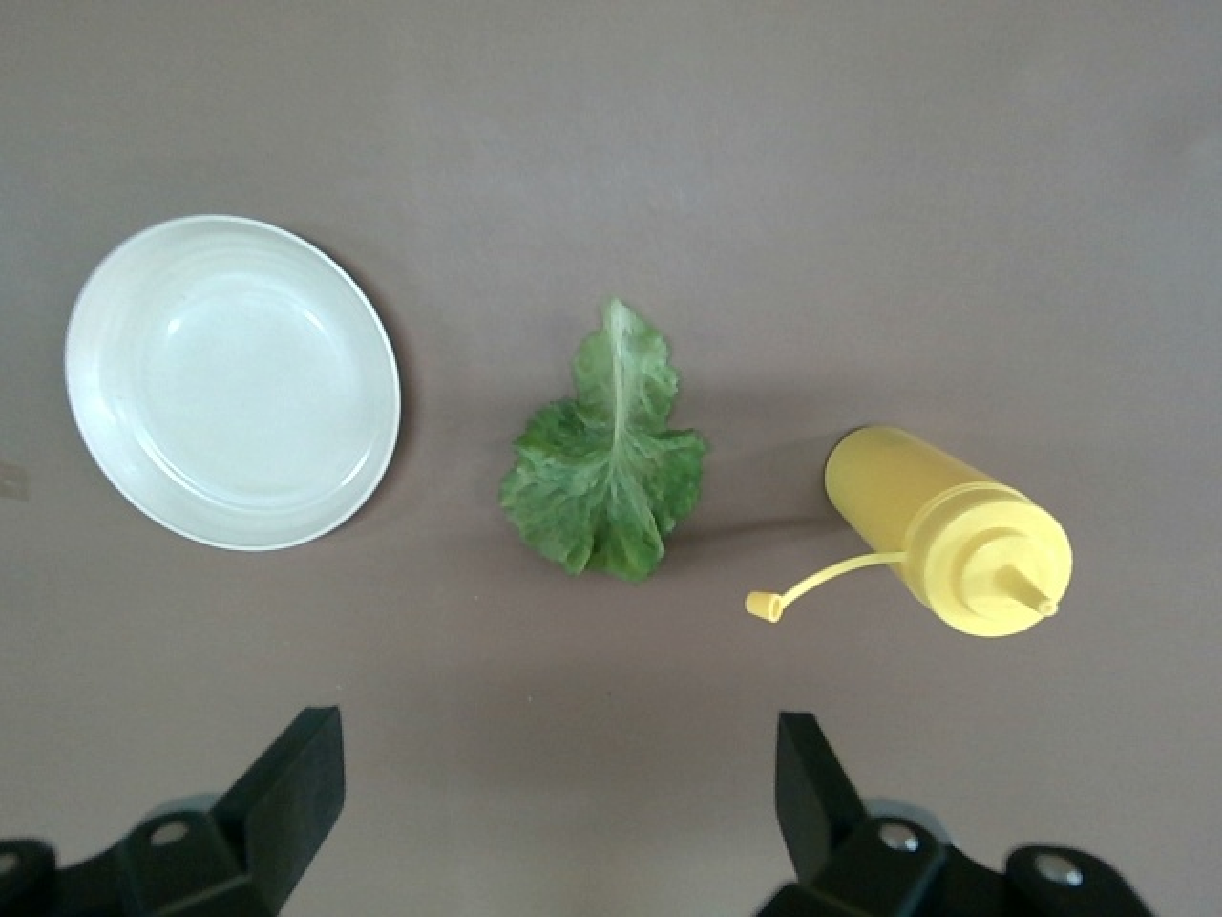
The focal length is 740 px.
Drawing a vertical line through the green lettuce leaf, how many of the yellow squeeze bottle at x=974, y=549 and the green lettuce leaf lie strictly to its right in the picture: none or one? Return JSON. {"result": "one"}
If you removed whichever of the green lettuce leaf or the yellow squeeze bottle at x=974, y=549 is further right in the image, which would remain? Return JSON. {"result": "the green lettuce leaf"}
